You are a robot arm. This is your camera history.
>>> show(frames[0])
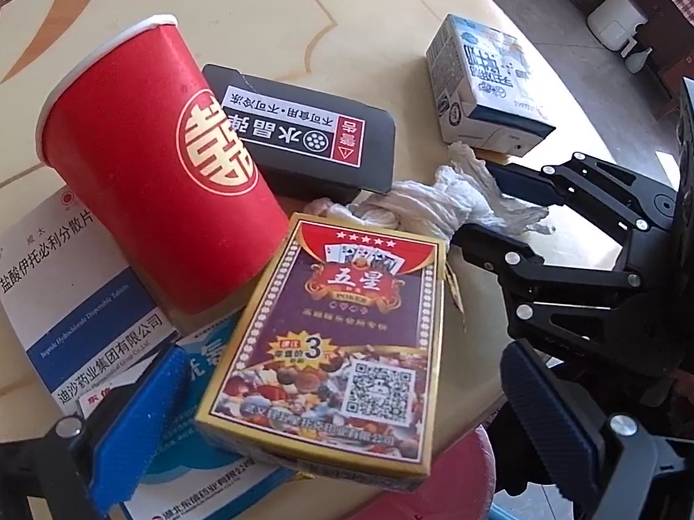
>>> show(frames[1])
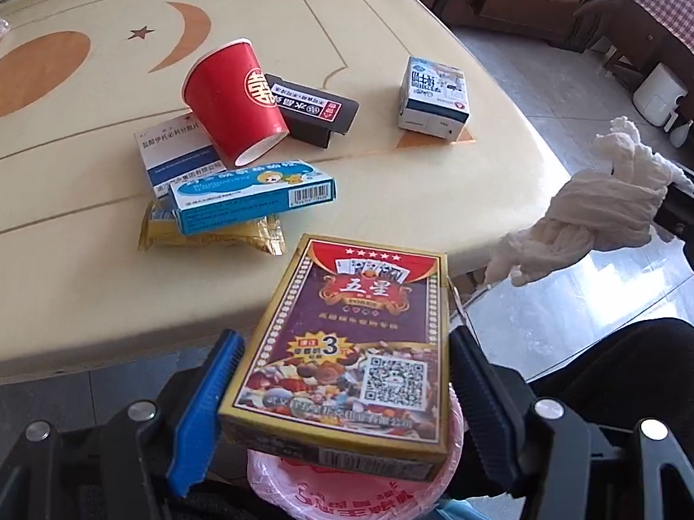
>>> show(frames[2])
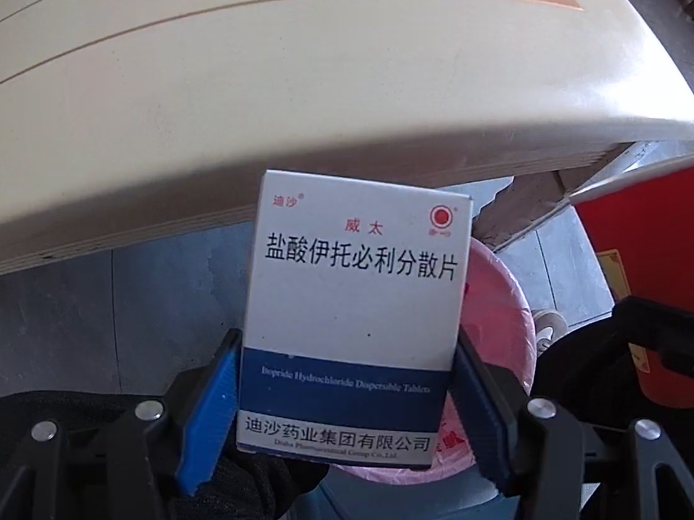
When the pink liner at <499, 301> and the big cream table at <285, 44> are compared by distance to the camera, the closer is the big cream table.
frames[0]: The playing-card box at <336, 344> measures 0.06m across.
